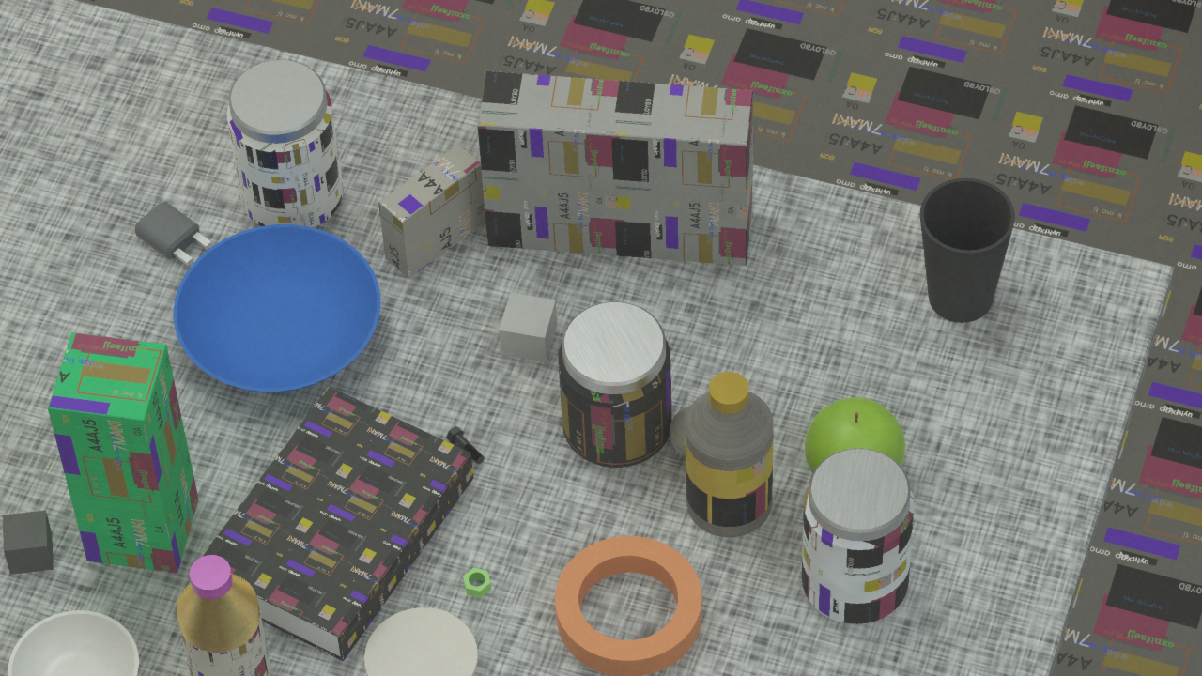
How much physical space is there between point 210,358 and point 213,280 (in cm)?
7.5

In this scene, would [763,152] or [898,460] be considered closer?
[898,460]

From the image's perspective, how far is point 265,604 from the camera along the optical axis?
2.869 m

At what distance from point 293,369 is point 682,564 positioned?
1.218 feet

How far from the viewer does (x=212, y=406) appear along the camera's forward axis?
3011mm

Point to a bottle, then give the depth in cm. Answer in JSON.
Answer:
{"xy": [729, 458], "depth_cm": 283.7}

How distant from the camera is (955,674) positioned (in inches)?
112.02

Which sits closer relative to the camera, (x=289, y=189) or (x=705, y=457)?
(x=705, y=457)

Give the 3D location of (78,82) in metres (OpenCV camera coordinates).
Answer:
(-0.445, -0.218, 3.214)

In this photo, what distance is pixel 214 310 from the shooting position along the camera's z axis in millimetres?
3053

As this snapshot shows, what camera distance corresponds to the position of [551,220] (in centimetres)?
305.8

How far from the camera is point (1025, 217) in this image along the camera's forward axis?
3.903 metres

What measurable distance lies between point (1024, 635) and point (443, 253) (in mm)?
586

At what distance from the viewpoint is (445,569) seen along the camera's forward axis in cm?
291.4

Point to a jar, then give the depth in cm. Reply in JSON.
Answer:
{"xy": [285, 145], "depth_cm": 301.8}

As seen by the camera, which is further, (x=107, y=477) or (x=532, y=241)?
(x=532, y=241)

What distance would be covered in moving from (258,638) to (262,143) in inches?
17.44

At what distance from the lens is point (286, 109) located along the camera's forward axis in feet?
9.902

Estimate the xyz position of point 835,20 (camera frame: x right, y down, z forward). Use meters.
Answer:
(0.253, -0.343, 4.068)
